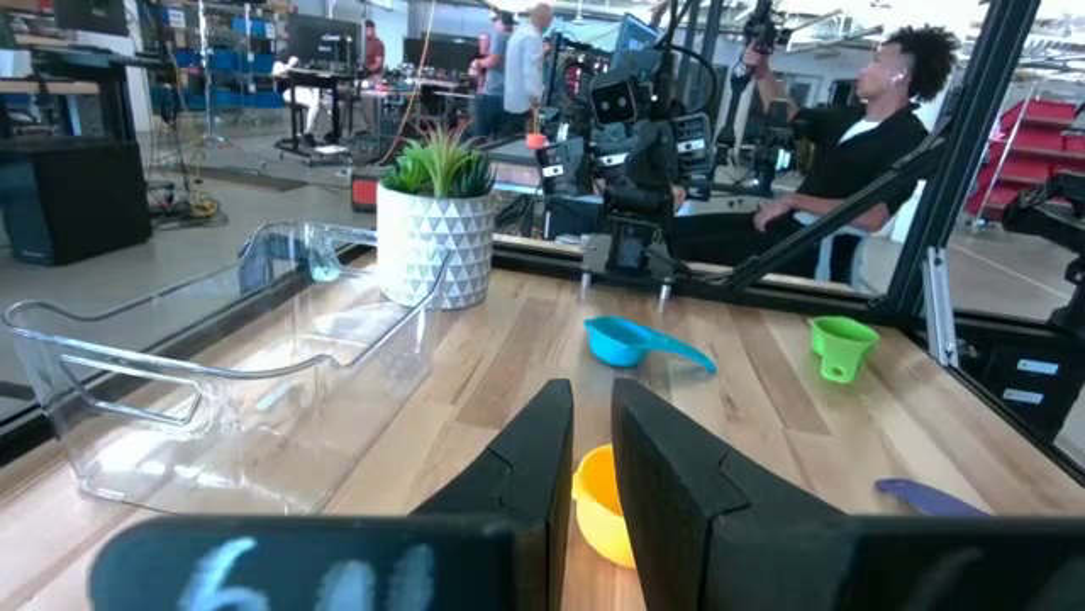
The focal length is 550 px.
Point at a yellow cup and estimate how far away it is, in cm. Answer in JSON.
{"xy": [600, 520], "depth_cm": 29.4}
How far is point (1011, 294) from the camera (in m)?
2.928
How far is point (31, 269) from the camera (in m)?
2.582
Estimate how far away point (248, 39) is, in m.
4.265
